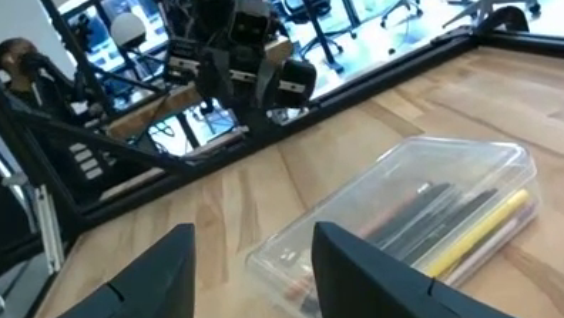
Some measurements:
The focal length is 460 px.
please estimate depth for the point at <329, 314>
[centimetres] 9.7
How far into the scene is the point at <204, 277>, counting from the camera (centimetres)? 48.5
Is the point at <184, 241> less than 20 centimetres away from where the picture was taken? Yes.
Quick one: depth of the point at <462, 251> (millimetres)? 362
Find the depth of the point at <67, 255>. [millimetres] 711
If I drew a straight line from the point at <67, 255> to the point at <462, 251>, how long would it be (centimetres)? 59.8
